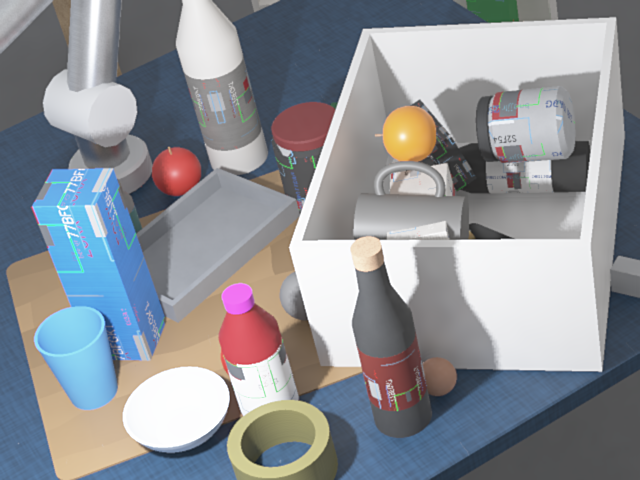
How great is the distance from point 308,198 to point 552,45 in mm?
384

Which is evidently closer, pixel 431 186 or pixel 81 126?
pixel 431 186

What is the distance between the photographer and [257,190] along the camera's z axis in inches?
71.95

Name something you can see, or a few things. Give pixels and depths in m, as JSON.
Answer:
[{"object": "ball", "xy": [439, 376], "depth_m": 1.514}]

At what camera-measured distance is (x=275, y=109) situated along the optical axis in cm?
200.2

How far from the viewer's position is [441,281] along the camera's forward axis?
4.870 ft

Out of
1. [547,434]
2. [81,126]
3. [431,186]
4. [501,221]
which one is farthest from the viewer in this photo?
[547,434]

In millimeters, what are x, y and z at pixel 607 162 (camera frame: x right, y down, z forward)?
(308, -83, 1591)

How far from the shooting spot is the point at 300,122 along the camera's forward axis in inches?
69.54

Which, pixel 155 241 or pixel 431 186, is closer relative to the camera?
pixel 431 186

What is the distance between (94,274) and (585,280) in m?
0.52

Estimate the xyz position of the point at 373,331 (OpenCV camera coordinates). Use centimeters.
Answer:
(5.1, 8.7, 141.7)

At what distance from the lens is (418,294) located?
1503 mm

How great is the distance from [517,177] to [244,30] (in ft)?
2.01

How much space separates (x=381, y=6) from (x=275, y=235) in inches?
20.36

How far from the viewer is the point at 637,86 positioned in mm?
3367

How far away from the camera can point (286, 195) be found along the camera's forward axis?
5.917ft

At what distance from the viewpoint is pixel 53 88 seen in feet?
6.13
